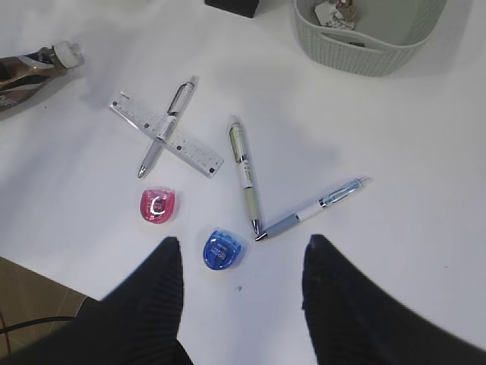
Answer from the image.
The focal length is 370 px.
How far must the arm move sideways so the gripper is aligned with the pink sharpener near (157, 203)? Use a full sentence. In the left-right direction, the pink sharpener near (157, 203) is displaced from the claw by 9.3 cm to the left.
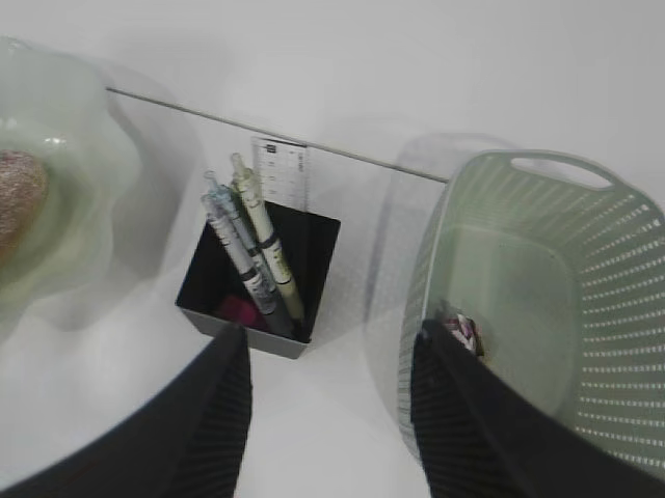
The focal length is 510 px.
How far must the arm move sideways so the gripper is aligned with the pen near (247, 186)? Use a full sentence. In the left-right direction, the pen near (247, 186) is displaced from the claw by 3.9 cm to the left.
